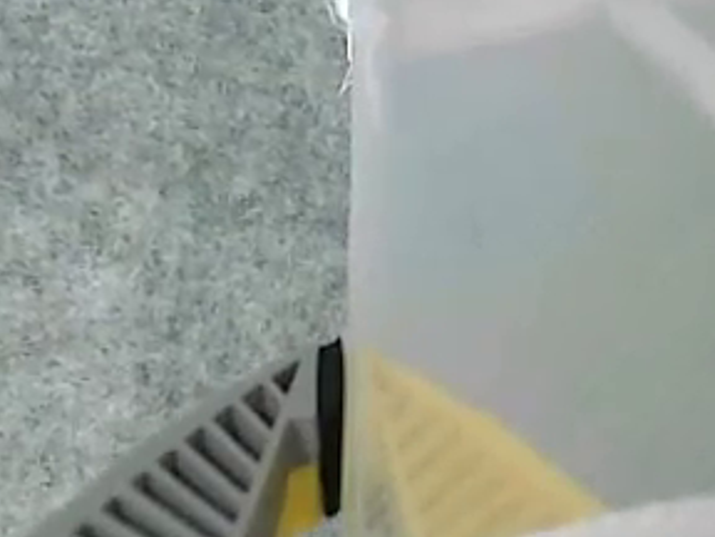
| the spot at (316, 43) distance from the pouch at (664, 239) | 10.4 cm |
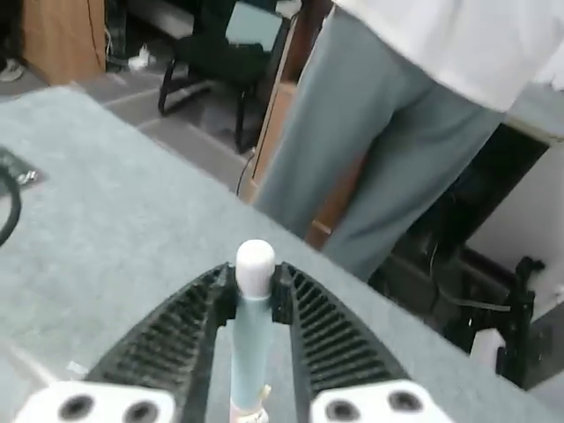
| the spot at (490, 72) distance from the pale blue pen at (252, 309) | 60.0 cm |
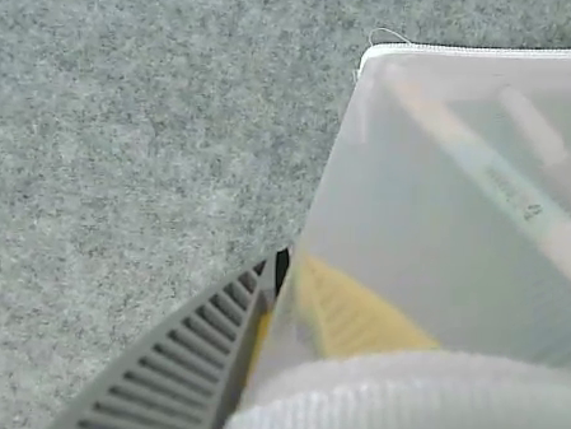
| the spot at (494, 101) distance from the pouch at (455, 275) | 5.9 cm |
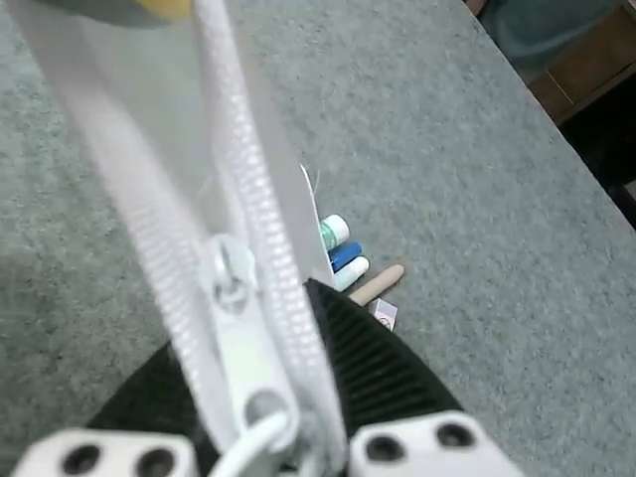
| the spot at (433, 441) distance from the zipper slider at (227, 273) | 4.9 cm |
